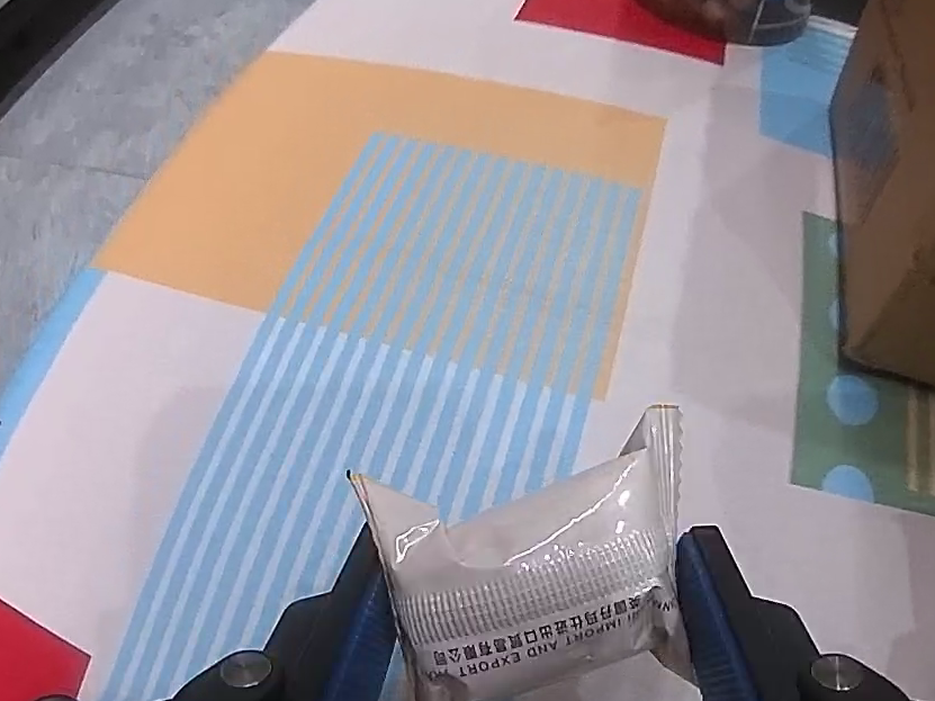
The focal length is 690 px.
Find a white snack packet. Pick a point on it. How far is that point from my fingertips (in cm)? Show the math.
Where the fingertips would meet: at (539, 546), depth ≈ 13.1 cm
White snack packet: at (545, 587), depth ≈ 9.5 cm
Forward = object depth − fingertip depth = 9.5 − 13.1 = -3.6 cm
Right of the fingertips ≈ 0.1 cm
Down from the fingertips ≈ -0.3 cm
Distance = √(forward² + right² + down²) = √((-3.6)² + 0.1² + (-0.3)²) = 3.6 cm
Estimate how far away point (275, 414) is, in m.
0.183
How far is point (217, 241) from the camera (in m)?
0.212
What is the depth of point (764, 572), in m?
0.170
